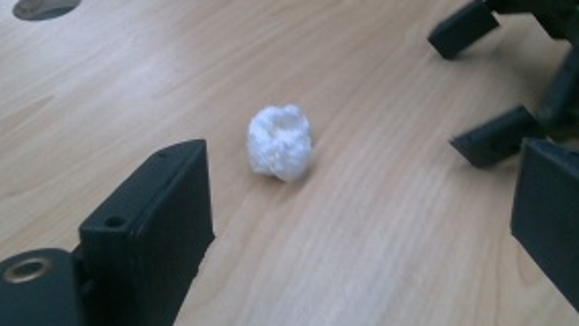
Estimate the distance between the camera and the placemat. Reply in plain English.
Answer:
No placemat in view, so I can't say.
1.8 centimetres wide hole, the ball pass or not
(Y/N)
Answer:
N
